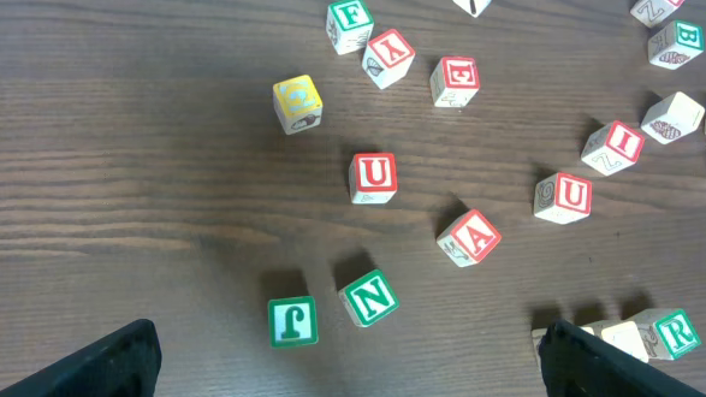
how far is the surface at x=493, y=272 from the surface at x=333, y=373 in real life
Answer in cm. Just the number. 15
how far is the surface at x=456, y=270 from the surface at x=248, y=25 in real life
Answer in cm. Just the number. 27
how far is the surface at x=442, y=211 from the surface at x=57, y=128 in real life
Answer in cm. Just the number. 31
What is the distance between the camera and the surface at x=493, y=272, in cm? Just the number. 31
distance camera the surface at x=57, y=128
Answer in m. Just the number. 0.29
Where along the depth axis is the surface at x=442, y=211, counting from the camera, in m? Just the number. 0.32
